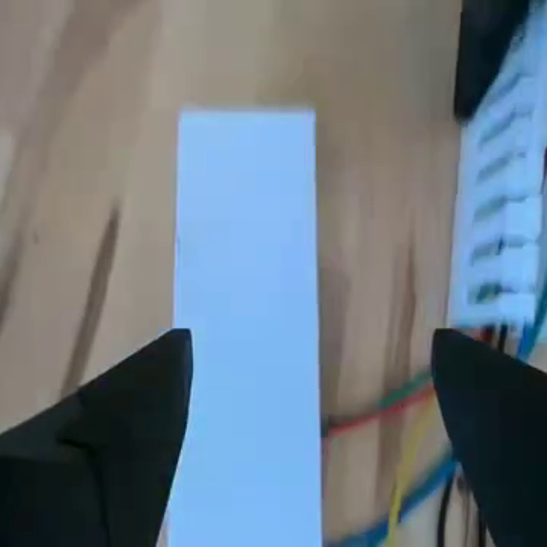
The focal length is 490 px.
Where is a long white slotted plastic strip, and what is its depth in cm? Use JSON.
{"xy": [508, 129], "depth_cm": 16.2}
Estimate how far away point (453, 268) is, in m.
0.181
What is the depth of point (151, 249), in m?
0.175
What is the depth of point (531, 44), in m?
0.159
